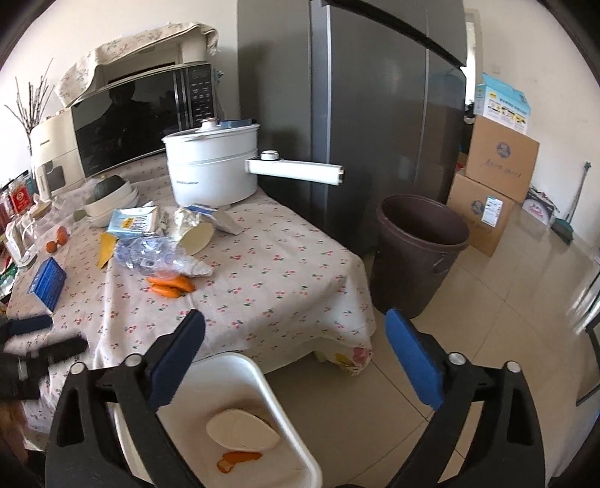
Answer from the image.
<question>What's the distance from my viewpoint to the surface at 473,231?</question>
<answer>849 mm</answer>
<question>Tell me the depth offset from the surface at 164,399 to the surface at 117,185.</question>
<answer>399 mm</answer>
<question>depth of the surface at 394,187</question>
<answer>686 mm</answer>
<question>What's the depth of the surface at 218,425 in this frame?</question>
<answer>314 mm</answer>
<question>Looking at this photo, what's the depth of the surface at 439,82?</question>
<answer>538 mm</answer>
<question>What is the depth value of the surface at 339,262?</question>
<answer>341 mm</answer>
